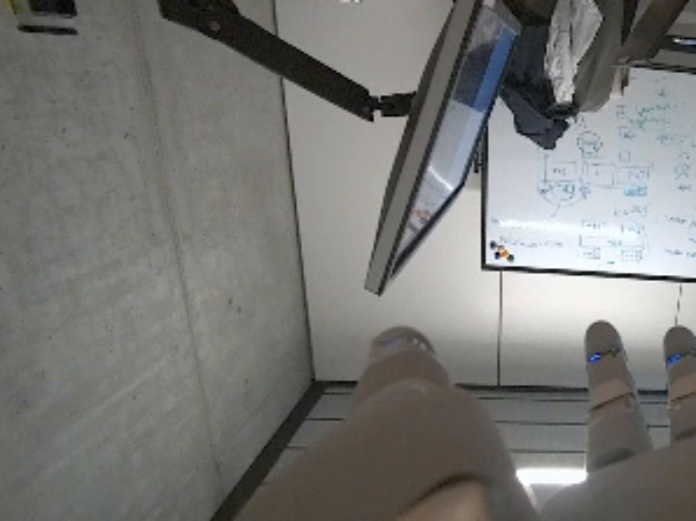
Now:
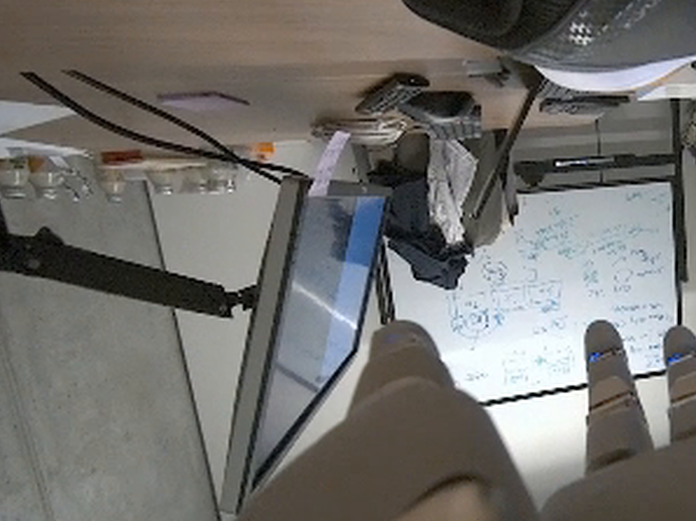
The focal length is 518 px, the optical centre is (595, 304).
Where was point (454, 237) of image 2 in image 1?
[563, 95]
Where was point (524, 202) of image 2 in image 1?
[633, 75]
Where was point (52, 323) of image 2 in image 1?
[190, 101]
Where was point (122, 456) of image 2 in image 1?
[237, 239]
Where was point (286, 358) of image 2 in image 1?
[433, 164]
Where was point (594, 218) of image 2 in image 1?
out of view
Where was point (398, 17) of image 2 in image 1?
out of view
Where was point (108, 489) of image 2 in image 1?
[226, 264]
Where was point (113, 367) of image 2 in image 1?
[235, 156]
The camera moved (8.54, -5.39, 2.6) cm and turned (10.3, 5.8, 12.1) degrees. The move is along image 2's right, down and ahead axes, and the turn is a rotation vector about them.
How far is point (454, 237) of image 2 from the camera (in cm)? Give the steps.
Match in image 1: (563, 95)
Lens distortion: small, but non-square pixels can throw off triangulation
Depth by eye ≈ 152.7 cm
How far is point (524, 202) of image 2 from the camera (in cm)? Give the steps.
Match in image 1: (633, 75)
Lens distortion: small, but non-square pixels can throw off triangulation
Depth by eye ≈ 200.1 cm
